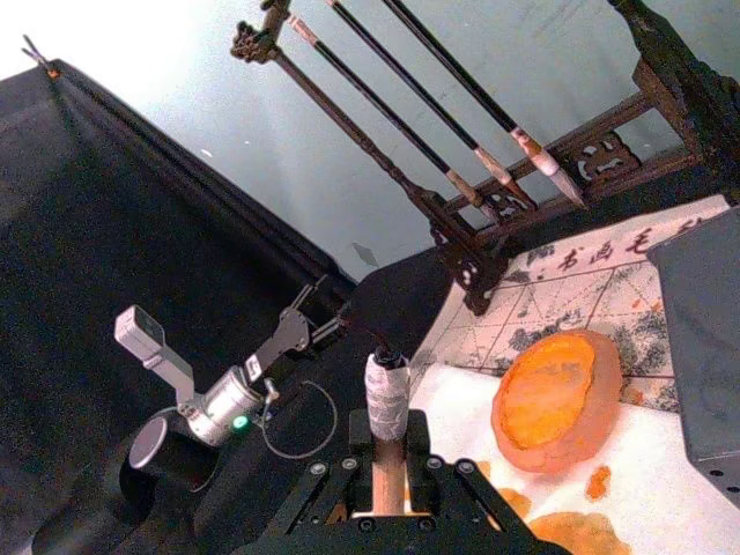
**Which is farther from the spot the photo was taken from, the spot at (x=345, y=178) or the spot at (x=185, y=285)?
[A] the spot at (x=345, y=178)
[B] the spot at (x=185, y=285)**
B

**Which is farther from the spot the photo was taken from, the spot at (x=341, y=158) or the spot at (x=692, y=415)?
[A] the spot at (x=341, y=158)
[B] the spot at (x=692, y=415)**
A

**distance from camera to the spot at (x=31, y=103)?
[A] 60 cm
[B] 97 cm**
B

**How far off is the spot at (x=290, y=256) from whoever took this picture?
[A] 106 cm
[B] 51 cm**
A

